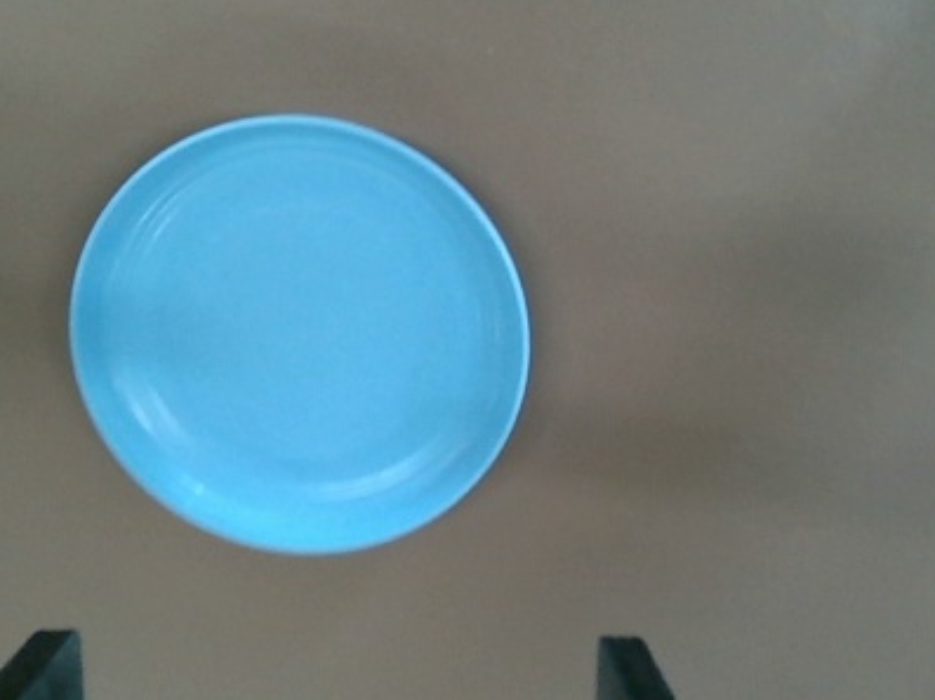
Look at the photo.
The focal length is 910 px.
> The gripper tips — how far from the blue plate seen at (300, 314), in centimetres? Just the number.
25.6
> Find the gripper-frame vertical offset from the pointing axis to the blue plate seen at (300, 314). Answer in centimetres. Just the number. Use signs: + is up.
3.7
